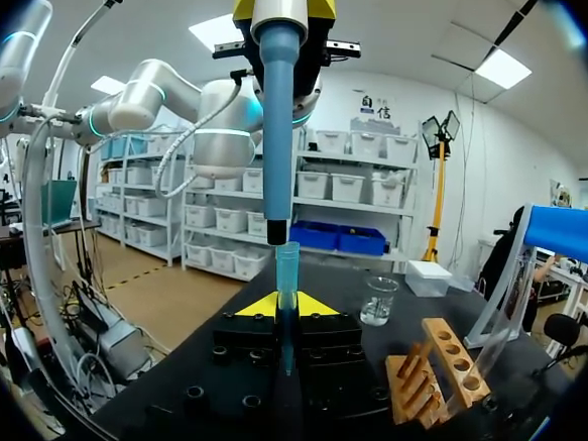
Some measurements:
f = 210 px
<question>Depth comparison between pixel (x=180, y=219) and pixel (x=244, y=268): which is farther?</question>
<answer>pixel (x=180, y=219)</answer>
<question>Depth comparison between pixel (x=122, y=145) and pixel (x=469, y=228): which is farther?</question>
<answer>pixel (x=122, y=145)</answer>
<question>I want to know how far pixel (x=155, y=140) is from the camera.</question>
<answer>2.18m</answer>
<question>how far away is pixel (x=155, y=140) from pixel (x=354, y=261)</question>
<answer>2.82m</answer>
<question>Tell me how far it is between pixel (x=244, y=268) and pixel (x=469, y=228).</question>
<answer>2.66m</answer>
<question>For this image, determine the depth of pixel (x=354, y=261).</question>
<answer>2.15m</answer>
